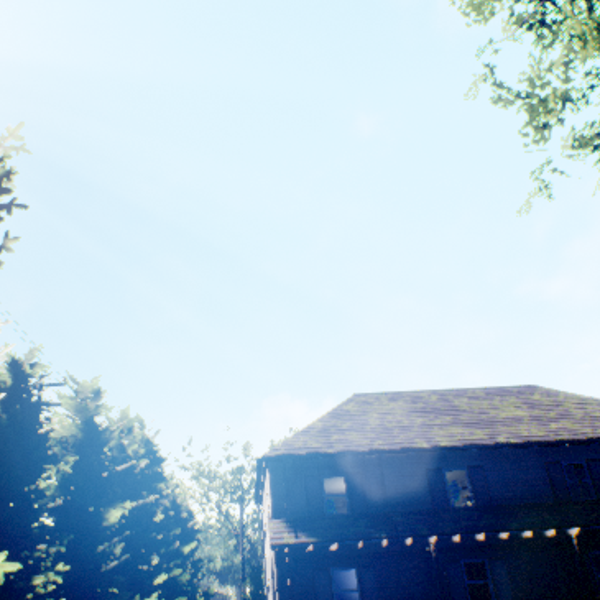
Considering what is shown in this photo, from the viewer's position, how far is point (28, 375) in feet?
39.9

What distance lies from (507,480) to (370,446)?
5643 millimetres

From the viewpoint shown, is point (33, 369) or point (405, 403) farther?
point (405, 403)

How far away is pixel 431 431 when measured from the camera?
2313 centimetres

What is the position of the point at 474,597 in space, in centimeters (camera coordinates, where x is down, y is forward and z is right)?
(1139, 1930, 658)

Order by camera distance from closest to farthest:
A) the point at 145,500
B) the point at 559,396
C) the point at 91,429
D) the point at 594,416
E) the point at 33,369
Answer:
the point at 33,369 → the point at 91,429 → the point at 145,500 → the point at 594,416 → the point at 559,396

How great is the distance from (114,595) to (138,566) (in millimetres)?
5474

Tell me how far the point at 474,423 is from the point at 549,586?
7061mm

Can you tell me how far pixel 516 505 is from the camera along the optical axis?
20875mm

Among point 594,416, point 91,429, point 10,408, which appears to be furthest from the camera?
point 594,416

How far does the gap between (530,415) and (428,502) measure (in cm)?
761

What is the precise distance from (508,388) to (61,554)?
77.3 ft

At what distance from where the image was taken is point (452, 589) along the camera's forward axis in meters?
19.0

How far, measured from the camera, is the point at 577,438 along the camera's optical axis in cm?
2243

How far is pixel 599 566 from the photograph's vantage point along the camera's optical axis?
66.9 feet

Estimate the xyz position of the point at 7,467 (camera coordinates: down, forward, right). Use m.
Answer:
(3.78, 10.91, -6.54)

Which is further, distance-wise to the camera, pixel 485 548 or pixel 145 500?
pixel 145 500

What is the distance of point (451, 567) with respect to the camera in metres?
19.4

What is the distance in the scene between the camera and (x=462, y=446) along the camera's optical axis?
21.5 meters

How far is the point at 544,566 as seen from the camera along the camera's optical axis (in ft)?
65.0

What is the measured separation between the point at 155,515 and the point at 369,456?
12198mm

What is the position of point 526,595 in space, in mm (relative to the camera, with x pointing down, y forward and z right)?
(11186, 19206, 8455)
